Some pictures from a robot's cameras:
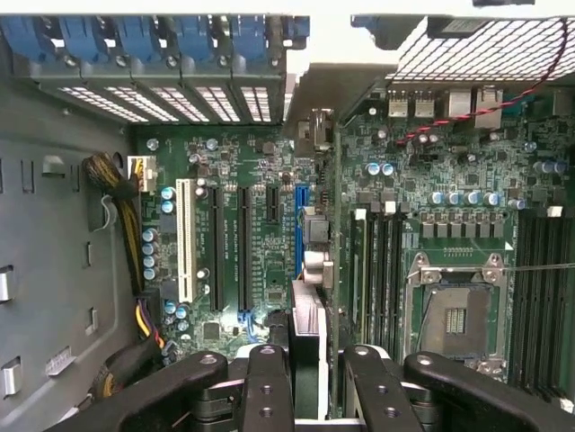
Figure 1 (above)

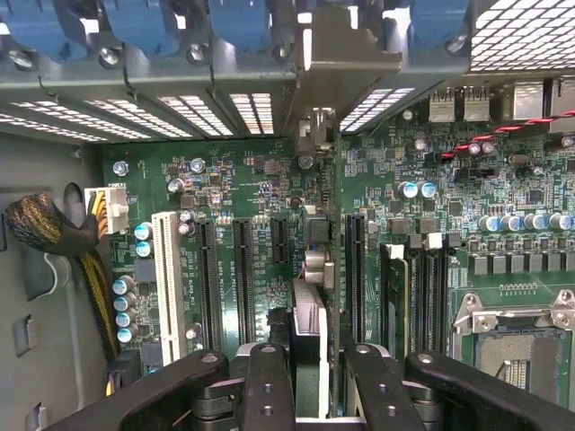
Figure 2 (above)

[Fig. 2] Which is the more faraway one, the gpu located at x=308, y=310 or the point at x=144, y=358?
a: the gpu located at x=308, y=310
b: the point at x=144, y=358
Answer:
b
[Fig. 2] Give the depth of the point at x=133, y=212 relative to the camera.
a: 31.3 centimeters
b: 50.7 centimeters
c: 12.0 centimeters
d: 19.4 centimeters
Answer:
d
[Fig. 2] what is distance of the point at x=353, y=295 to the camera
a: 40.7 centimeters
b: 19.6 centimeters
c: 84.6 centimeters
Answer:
b
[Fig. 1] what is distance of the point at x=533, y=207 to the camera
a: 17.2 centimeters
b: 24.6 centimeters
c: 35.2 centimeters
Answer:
b
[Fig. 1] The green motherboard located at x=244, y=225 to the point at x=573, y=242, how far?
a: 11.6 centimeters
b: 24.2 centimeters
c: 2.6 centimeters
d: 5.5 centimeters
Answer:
b
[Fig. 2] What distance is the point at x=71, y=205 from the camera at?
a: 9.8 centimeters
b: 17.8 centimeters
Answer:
b
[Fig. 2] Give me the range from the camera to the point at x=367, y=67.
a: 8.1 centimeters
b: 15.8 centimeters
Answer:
a
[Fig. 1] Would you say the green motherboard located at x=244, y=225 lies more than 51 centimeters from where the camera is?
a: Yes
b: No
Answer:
b
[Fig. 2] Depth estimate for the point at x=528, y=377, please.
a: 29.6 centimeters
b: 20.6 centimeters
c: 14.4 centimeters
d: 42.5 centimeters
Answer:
b
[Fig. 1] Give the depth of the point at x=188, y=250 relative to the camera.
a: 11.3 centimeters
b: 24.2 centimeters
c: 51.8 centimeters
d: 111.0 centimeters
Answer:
b
